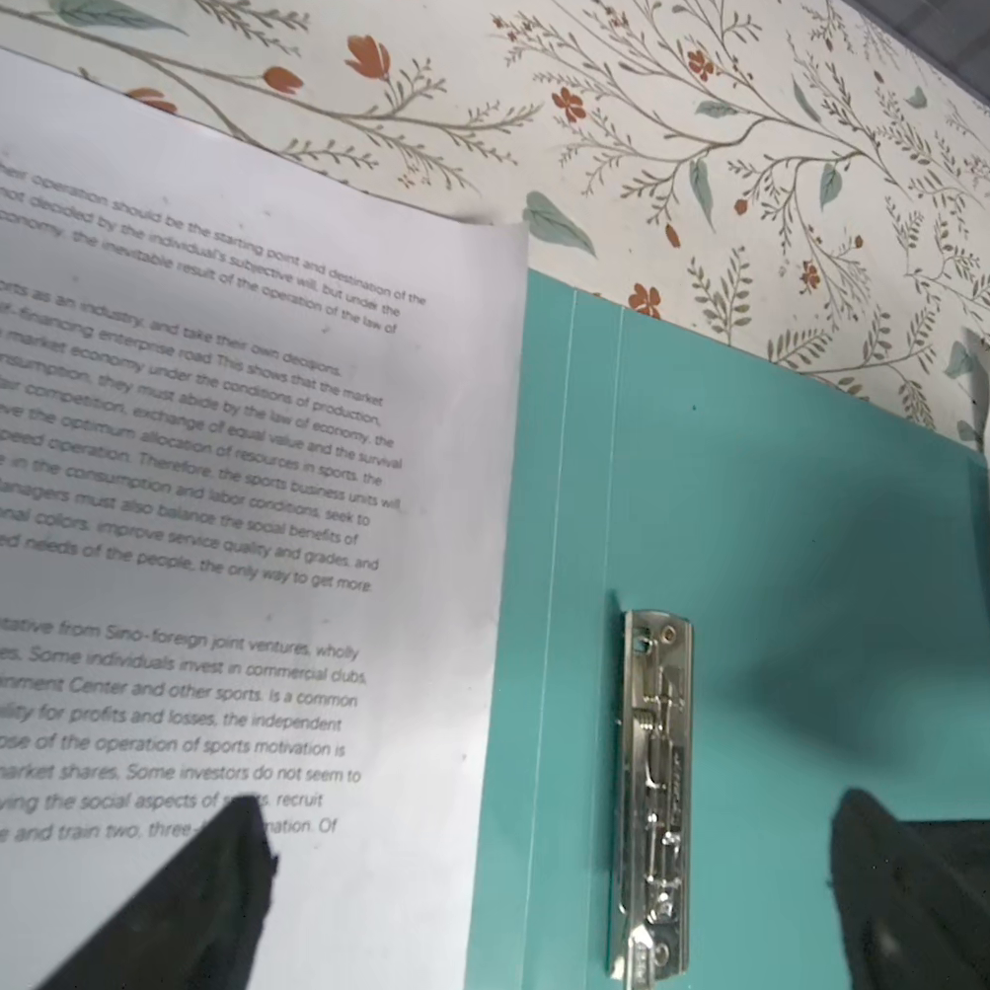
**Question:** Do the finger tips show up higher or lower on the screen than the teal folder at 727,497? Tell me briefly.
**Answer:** In the picture, the finger tips appear lower than the teal folder at 727,497.

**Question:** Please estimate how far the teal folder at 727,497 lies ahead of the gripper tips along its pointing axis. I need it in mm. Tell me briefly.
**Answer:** 151 millimetres ahead.

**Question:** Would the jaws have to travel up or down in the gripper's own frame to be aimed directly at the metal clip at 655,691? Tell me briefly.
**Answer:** It's down.

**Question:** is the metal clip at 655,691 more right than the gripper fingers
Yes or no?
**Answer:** yes

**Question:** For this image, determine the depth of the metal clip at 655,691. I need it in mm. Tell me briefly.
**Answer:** That's 207 millimetres.

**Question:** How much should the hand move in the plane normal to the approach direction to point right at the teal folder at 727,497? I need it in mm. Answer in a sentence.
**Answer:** It's 69 millimetres to the right and 37 millimetres down in the gripper's frame.

